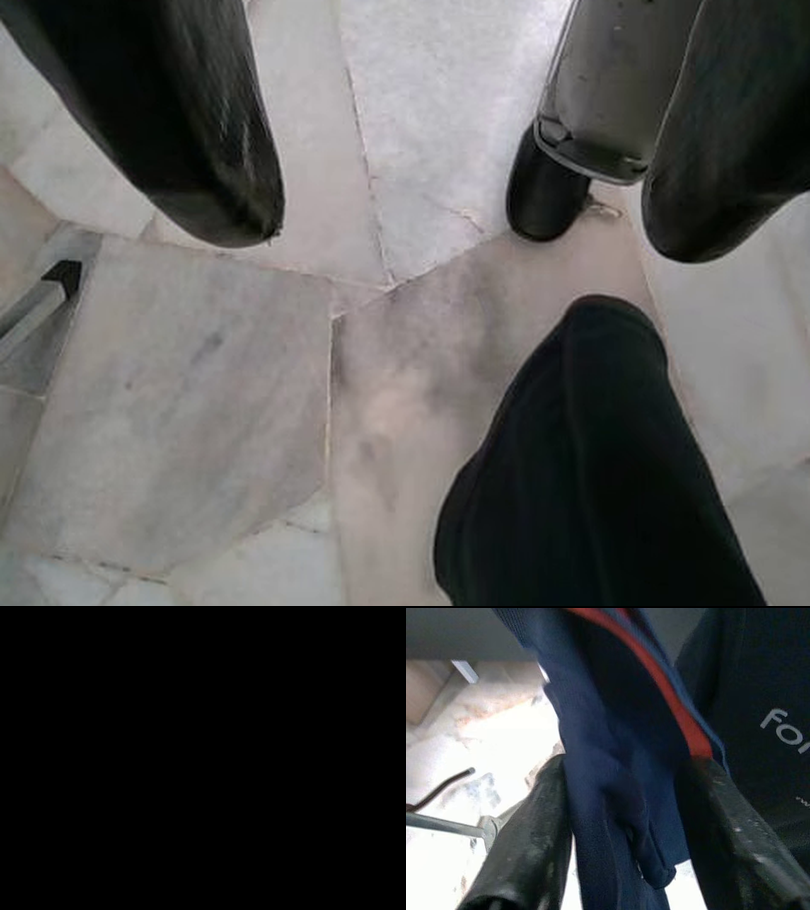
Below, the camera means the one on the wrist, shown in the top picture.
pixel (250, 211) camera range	3.5 in.
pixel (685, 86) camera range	3.4 in.
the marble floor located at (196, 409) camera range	25.7 in.
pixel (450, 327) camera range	24.3 in.
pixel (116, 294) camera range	26.1 in.
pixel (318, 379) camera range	25.0 in.
